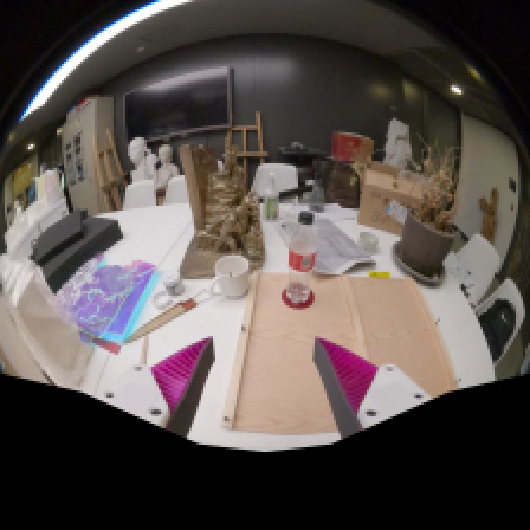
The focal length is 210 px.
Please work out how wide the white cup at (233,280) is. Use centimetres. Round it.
8 centimetres
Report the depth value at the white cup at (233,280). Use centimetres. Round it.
50 centimetres
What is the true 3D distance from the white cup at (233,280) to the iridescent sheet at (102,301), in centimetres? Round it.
42 centimetres
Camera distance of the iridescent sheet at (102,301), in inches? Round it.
18 inches
